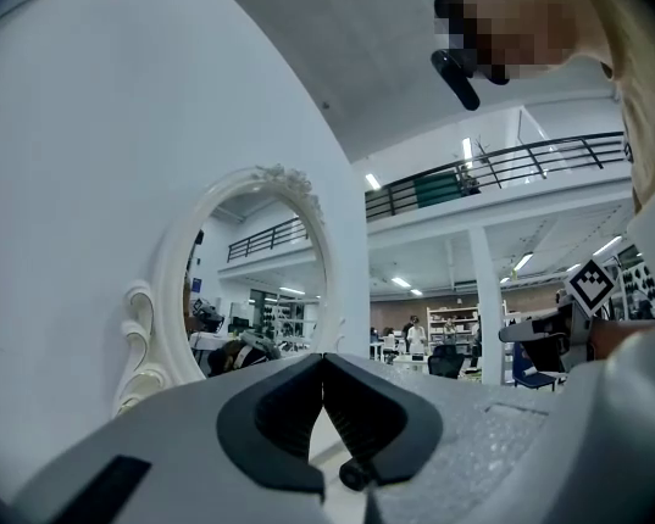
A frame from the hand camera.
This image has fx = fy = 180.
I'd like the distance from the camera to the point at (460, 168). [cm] Close to 255 centimetres.
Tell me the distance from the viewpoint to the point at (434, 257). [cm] That's 328 centimetres.
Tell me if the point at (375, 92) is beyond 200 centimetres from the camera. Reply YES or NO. YES
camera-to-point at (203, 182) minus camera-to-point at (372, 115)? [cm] Something like -295 centimetres.
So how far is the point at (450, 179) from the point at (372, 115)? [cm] Estimated: 220 centimetres.
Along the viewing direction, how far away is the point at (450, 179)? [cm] Close to 258 centimetres.
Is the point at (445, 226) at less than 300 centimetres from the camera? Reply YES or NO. YES
